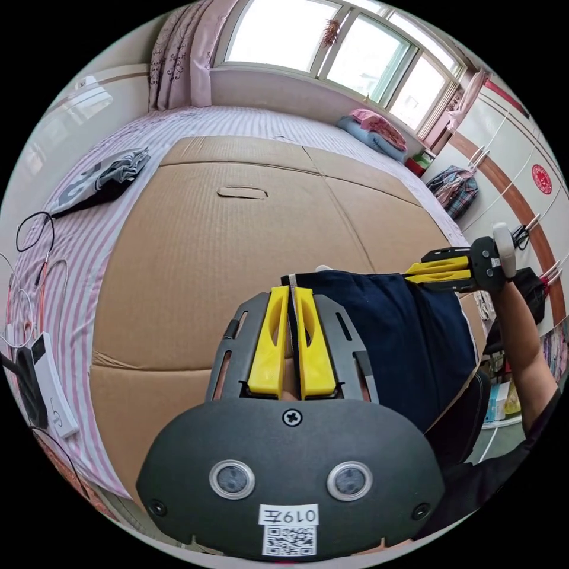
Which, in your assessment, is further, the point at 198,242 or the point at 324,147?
the point at 324,147

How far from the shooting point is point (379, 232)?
2.184 ft

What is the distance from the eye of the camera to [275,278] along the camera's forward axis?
42.4 centimetres

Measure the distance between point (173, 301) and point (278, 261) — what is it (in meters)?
0.28

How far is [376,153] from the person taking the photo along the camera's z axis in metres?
1.70

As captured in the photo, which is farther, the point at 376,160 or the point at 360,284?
the point at 376,160

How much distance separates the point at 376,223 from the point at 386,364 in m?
0.62

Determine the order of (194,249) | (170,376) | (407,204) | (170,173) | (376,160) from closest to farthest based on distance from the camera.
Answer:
(170,376)
(194,249)
(170,173)
(407,204)
(376,160)

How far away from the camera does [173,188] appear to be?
484 millimetres

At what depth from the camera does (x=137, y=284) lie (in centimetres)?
31.8

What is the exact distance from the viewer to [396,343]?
0.41 m

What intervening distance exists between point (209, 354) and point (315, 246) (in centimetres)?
42.0

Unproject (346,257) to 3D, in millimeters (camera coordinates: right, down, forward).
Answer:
(197, -103, 527)

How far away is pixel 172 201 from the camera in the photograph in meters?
0.46

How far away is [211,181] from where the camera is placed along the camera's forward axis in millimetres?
543

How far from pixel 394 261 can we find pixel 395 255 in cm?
4.2

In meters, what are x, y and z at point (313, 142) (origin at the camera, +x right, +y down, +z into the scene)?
(0.236, -1.303, 1.145)

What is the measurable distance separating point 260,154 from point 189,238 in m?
0.69

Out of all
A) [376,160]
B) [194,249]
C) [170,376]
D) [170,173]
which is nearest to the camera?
[170,376]

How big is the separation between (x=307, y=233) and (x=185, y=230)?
38.1 cm

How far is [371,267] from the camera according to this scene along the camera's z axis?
0.54 meters

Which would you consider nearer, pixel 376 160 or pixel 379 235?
pixel 379 235

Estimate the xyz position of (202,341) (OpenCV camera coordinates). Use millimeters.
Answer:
(-177, 111, 315)
